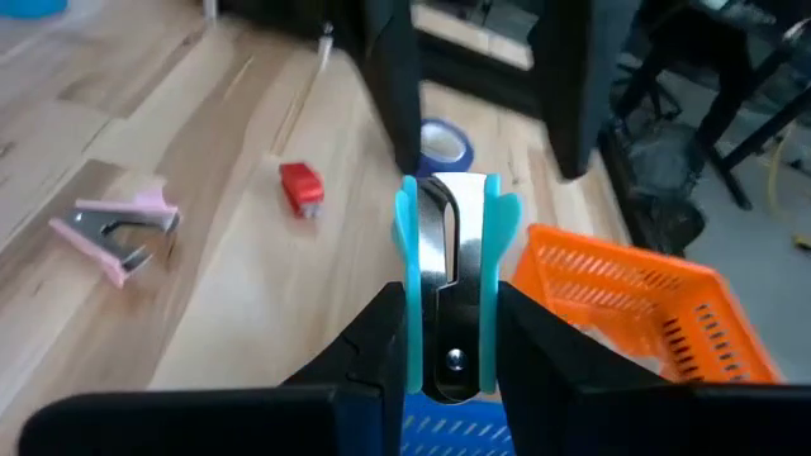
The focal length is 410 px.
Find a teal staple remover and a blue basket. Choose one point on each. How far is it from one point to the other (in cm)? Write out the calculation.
Teal staple remover: pixel (458, 316), depth ≈ 9.5 cm
Blue basket: pixel (463, 430), depth ≈ 17.4 cm
Offset in the image plane ≈ 6.7 cm
Depth offset = 17.4 − 9.5 = 7.9 cm
Straight-line distance = √(offset in the image plane² + depth offset²) = √(6.7² + 7.9²) = 10.4 cm
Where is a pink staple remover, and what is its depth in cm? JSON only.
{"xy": [94, 219], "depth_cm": 20.6}
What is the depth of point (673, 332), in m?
0.291
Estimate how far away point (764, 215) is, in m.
2.526
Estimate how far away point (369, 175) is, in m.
0.313
